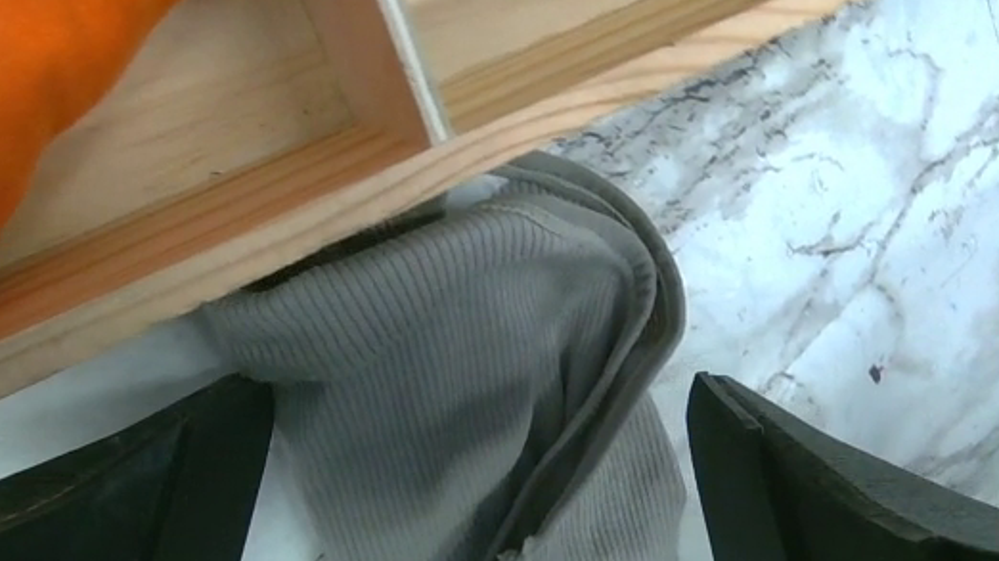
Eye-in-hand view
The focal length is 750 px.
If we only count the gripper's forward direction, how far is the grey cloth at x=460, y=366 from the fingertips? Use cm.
0.9 centimeters or so.
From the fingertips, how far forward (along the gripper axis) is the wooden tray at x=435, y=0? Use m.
0.055 meters more.
